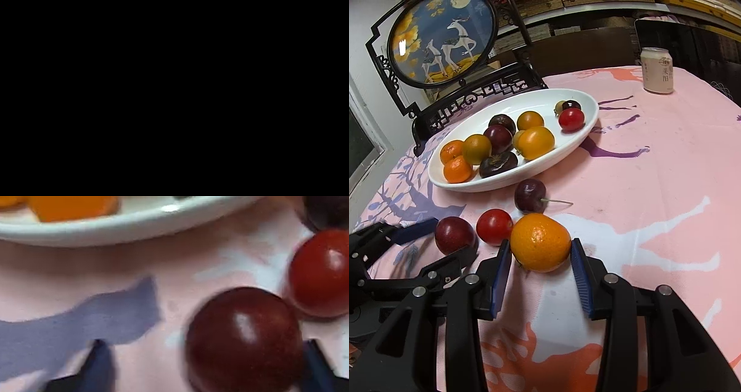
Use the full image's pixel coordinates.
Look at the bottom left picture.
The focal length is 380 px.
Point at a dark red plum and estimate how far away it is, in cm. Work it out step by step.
Position in the image: (245, 347)
Endpoints: (183, 349), (303, 349)
Apparent size = 303 - 183 = 120 px
Actual size ≈ 3.4 cm
Distance from the camera = focal length · actual size / apparent size = 380 · 3.4 / 120 = 10.8 cm
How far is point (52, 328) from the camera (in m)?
0.14
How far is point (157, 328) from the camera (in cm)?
13.6
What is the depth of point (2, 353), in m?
0.13
